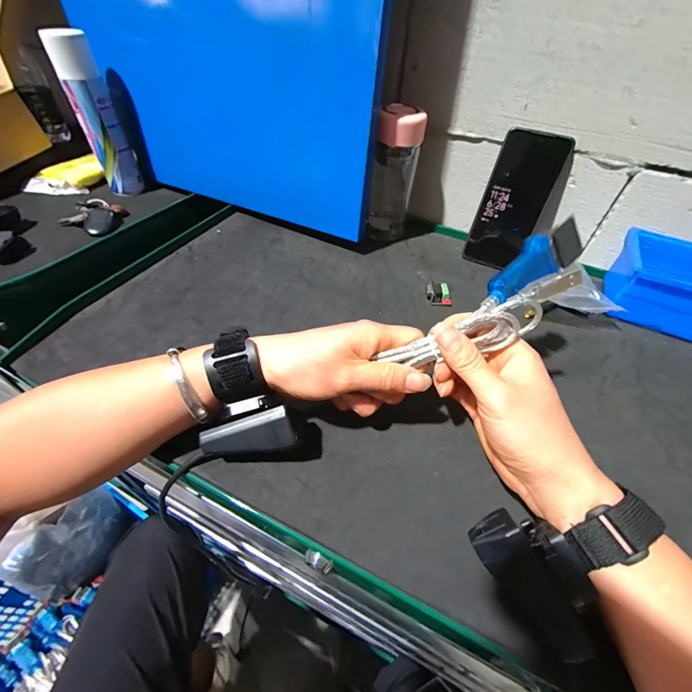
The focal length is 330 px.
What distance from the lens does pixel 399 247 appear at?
1.605 ft

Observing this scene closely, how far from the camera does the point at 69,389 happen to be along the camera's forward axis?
22.4cm

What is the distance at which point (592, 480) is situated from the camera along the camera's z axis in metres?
0.192

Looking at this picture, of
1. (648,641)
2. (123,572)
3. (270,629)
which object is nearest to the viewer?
(648,641)

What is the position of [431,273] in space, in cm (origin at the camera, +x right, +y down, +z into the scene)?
(11.8, -10.0, 46.0)

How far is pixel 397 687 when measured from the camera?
52.1 cm

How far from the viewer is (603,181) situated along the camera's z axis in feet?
1.333

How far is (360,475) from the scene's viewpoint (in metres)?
0.260

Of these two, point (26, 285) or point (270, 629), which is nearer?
point (26, 285)

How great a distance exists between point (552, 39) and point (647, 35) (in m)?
0.082

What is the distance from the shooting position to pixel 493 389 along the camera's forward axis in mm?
208

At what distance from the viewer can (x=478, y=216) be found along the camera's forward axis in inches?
17.81

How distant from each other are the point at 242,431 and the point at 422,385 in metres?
0.133

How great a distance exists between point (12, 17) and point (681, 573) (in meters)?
0.971

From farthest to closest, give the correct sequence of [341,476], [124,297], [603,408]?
[124,297]
[603,408]
[341,476]

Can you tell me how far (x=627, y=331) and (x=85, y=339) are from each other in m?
0.602

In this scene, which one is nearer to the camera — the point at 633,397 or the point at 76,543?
the point at 633,397

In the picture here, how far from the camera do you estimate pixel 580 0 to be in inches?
12.79

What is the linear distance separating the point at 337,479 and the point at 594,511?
16.2cm

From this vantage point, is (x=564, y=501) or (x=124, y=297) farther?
(x=124, y=297)

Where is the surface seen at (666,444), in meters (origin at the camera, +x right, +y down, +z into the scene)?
(0.285, 0.088, 0.295)

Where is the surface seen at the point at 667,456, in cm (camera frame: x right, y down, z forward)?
(27.9, 9.6, 28.9)

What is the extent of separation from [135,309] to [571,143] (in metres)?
0.534
